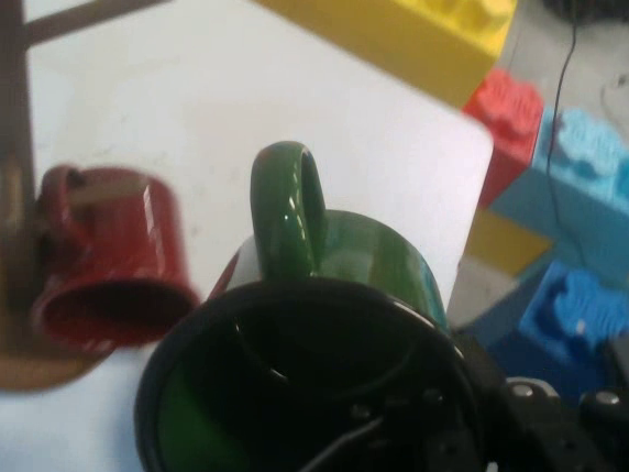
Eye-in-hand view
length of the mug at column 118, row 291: 12.1 cm.
